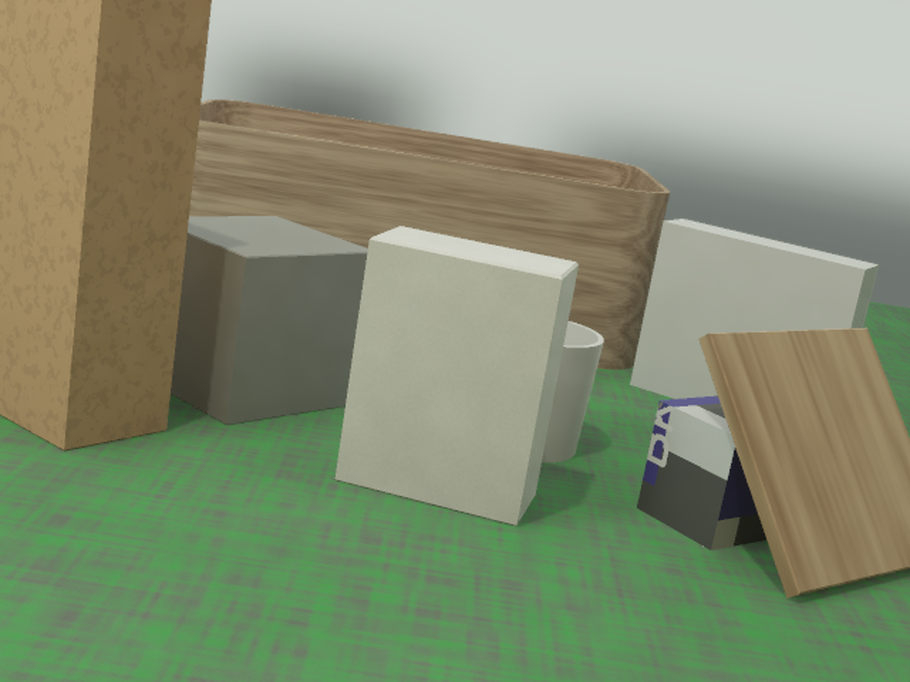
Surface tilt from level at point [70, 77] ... 90°
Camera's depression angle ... 15°
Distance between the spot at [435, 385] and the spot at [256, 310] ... 0.075 meters
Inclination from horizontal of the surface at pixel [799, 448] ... 50°
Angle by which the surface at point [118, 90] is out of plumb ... 0°
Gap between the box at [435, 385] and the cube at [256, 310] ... 0.038 meters
